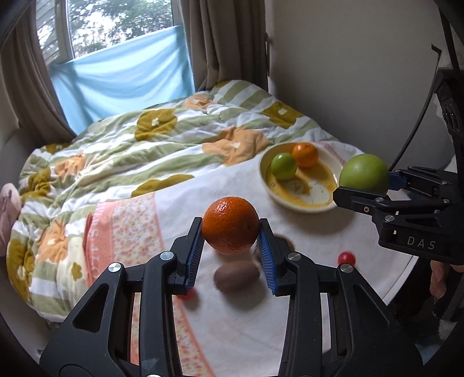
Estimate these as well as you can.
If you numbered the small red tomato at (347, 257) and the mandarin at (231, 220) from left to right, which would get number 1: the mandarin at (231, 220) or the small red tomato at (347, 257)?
the mandarin

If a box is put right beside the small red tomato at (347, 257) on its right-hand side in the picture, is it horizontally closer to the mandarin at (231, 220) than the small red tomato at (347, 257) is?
no

